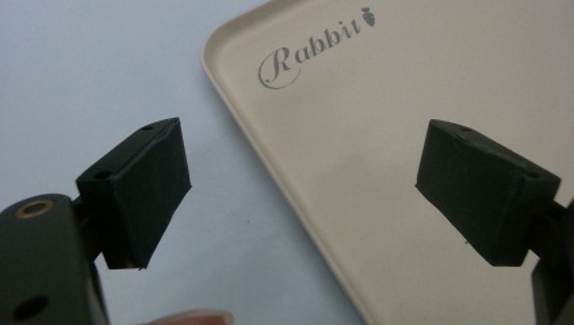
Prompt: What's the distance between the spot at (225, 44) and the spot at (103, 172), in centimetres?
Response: The distance is about 17 centimetres.

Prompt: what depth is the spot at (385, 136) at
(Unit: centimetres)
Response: 18 centimetres.

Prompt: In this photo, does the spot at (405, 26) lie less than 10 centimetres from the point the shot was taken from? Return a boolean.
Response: false

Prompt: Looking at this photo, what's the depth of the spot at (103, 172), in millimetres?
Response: 69 millimetres or so.

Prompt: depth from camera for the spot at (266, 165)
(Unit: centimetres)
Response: It's about 17 centimetres away.

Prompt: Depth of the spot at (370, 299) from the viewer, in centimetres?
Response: It's roughly 14 centimetres from the lens.

